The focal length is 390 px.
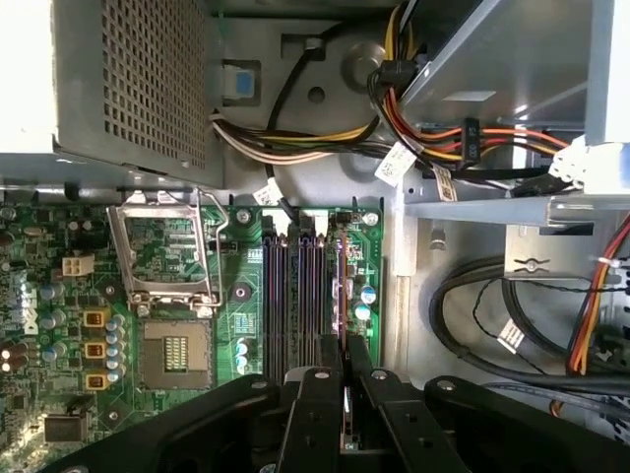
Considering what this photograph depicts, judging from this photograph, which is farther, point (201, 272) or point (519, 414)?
point (201, 272)

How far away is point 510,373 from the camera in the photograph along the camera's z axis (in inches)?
8.81

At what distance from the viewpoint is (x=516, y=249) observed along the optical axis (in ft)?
0.594

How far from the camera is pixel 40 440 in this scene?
227mm

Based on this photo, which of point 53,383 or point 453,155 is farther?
point 53,383

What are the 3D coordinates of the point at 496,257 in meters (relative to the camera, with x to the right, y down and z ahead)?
(0.106, 0.010, 0.227)

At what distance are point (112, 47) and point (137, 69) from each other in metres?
0.013

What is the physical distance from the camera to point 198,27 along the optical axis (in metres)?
0.176

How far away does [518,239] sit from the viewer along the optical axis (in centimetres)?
18.1

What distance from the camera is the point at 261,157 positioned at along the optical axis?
21.2cm

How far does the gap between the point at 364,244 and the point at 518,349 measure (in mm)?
118

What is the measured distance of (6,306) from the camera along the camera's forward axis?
0.220m

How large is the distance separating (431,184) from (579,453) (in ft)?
0.545

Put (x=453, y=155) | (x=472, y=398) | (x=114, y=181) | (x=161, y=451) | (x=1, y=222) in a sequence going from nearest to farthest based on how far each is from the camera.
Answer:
(x=161, y=451) < (x=472, y=398) < (x=114, y=181) < (x=453, y=155) < (x=1, y=222)

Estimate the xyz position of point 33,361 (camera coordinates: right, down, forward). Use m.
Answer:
(-0.163, 0.070, 0.223)

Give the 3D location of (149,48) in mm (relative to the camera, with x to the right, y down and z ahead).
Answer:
(-52, -60, 120)

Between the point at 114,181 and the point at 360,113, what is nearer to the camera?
the point at 114,181

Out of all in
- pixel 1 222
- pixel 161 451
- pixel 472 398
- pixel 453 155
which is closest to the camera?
pixel 161 451

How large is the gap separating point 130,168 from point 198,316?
130 millimetres

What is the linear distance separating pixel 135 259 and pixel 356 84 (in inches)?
6.23

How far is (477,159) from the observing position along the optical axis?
19.2 cm

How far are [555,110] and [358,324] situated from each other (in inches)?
5.83

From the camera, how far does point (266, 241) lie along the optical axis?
0.212 meters
